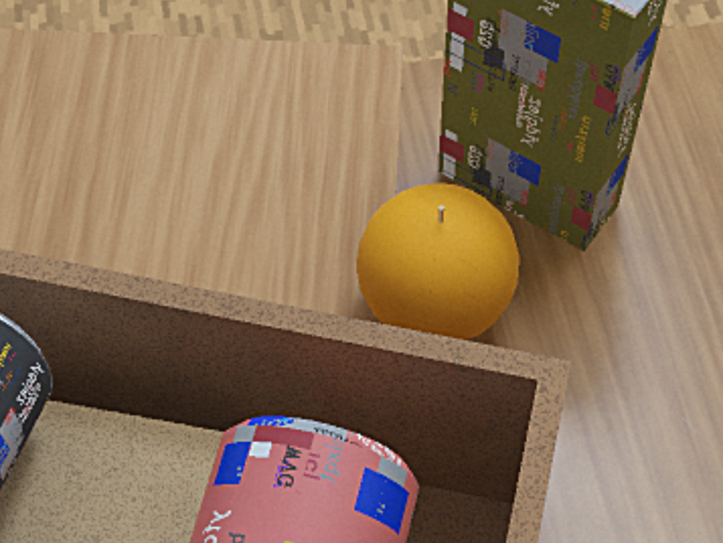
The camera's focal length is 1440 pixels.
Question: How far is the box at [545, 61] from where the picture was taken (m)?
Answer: 0.658

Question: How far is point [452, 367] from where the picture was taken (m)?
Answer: 0.576

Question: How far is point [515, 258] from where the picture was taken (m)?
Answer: 0.684

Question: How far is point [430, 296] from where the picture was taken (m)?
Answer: 0.664

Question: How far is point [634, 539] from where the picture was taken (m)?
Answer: 0.658

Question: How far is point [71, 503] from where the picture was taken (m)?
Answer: 0.592

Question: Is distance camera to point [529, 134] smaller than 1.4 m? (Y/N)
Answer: Y

